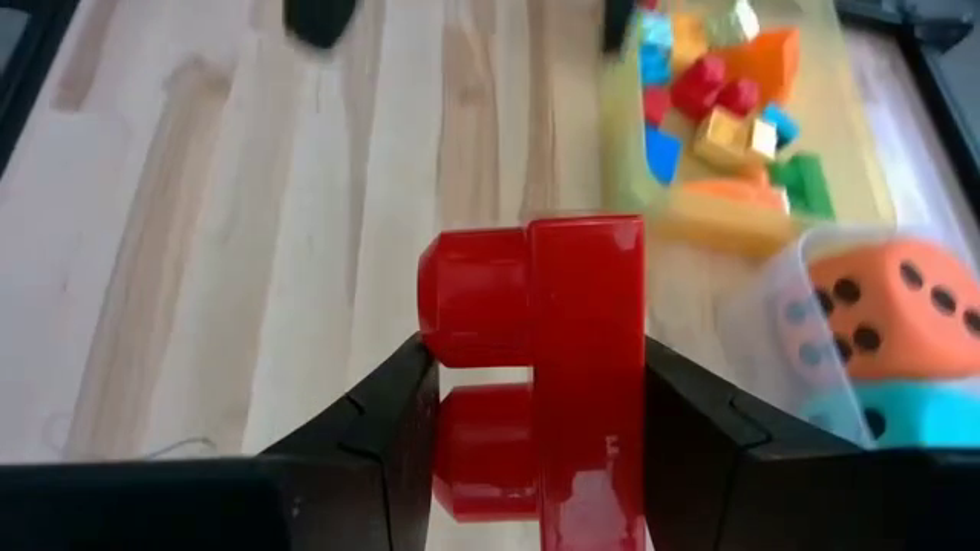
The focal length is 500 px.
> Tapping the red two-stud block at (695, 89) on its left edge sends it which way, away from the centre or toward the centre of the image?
away from the centre
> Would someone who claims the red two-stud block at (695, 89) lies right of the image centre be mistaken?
no
